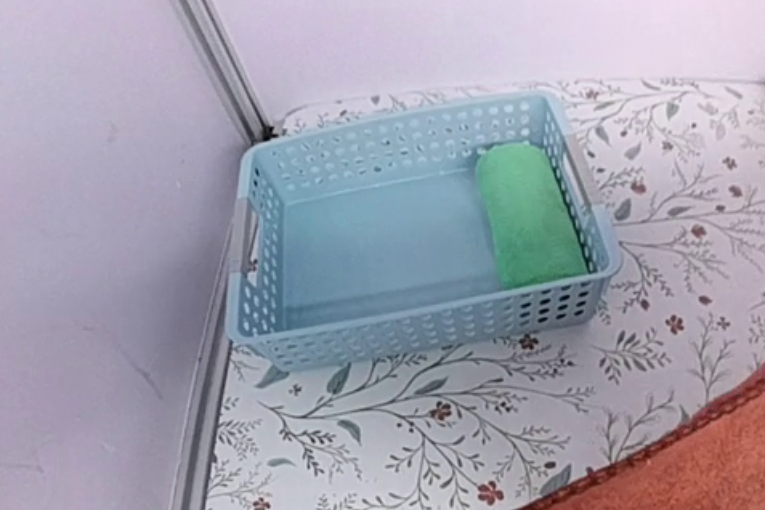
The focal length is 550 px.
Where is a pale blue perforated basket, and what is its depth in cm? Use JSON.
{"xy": [360, 217], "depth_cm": 52.6}
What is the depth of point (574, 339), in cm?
42.9
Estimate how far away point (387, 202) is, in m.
0.529
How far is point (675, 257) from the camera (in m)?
0.445
